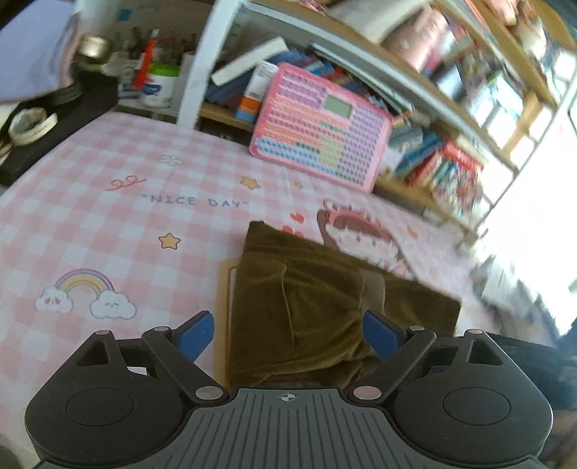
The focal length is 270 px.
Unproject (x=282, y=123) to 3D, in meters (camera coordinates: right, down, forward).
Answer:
(-0.013, -0.263, 0.524)

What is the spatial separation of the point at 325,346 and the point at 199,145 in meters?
0.437

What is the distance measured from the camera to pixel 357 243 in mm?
460

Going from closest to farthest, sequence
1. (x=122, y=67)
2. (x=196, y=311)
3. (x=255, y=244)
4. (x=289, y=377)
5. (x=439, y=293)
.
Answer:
(x=289, y=377)
(x=196, y=311)
(x=255, y=244)
(x=439, y=293)
(x=122, y=67)

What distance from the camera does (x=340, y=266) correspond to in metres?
0.291

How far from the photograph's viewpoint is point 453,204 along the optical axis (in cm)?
78.5

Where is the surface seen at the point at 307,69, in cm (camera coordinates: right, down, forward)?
(4.2, -41.0, 51.9)

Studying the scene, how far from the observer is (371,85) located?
0.517 meters

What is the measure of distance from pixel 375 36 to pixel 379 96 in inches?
7.46

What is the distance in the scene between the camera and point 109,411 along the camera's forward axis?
4.5 centimetres

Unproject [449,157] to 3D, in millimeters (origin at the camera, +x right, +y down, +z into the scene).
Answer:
(510, -289, 713)

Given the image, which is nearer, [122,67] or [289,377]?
[289,377]

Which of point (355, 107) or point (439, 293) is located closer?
point (439, 293)

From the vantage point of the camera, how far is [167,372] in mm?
67

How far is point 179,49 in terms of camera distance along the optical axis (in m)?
0.547

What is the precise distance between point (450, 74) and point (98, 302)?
76.6 centimetres

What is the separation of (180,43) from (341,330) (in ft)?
2.600

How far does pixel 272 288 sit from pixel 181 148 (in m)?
0.362

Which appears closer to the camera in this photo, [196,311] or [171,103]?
[196,311]

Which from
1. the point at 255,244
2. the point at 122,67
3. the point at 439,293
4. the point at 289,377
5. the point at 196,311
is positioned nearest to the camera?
the point at 289,377

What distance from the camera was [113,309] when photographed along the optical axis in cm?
20.3

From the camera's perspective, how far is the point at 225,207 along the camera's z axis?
0.378 m

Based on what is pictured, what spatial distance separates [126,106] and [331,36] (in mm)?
521
